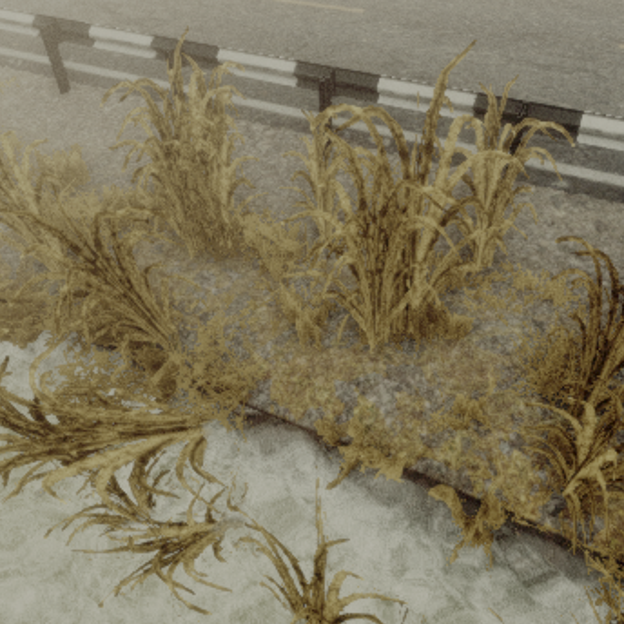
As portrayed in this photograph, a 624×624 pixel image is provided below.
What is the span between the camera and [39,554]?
428 centimetres

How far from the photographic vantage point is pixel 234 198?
5814 mm

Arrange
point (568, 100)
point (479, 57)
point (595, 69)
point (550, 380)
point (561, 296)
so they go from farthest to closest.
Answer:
1. point (479, 57)
2. point (595, 69)
3. point (568, 100)
4. point (561, 296)
5. point (550, 380)

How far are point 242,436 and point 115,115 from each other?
16.3 feet

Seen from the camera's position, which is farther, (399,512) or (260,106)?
(260,106)

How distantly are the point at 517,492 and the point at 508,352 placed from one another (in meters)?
1.00

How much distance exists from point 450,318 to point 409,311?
303mm

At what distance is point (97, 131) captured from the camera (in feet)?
23.0

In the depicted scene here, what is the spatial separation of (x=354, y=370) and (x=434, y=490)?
975 mm

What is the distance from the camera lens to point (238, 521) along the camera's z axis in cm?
400

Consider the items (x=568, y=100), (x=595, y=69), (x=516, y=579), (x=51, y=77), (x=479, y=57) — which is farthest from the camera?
(x=51, y=77)

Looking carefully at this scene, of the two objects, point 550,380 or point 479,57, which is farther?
point 479,57

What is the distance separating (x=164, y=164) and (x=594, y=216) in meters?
3.90

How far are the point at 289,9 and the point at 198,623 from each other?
8.93 m

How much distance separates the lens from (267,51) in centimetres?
811

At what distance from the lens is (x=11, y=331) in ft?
16.2

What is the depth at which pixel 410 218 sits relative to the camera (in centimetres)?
325

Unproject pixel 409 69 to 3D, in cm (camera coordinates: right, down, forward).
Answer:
(132, -328, 742)

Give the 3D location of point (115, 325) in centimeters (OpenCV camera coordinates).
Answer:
(-123, 6, 383)

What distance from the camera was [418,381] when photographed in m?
4.09

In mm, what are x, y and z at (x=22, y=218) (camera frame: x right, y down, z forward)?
(-2237, -756, 4657)

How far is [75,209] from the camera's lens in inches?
186

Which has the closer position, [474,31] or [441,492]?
[441,492]
